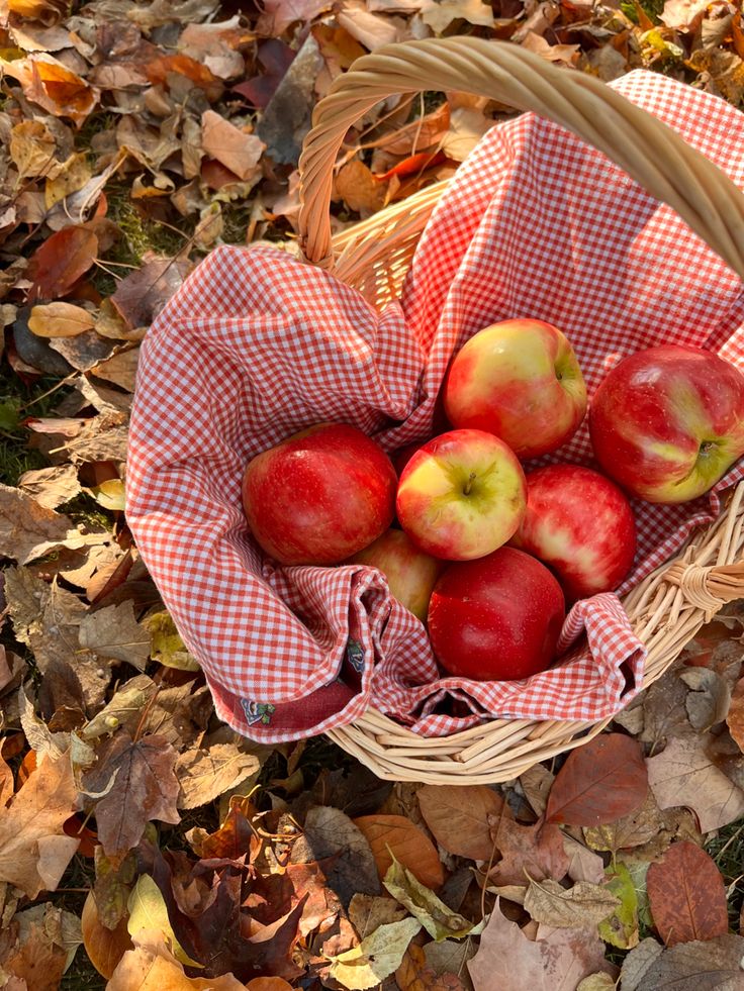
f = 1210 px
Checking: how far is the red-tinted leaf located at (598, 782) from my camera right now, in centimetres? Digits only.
74.9
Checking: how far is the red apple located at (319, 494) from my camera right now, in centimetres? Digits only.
67.8
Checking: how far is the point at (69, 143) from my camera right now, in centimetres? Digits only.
91.7
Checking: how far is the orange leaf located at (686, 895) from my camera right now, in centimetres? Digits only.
73.9
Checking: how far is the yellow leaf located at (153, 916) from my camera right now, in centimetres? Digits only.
69.3
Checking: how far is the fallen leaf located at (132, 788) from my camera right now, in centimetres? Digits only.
73.0
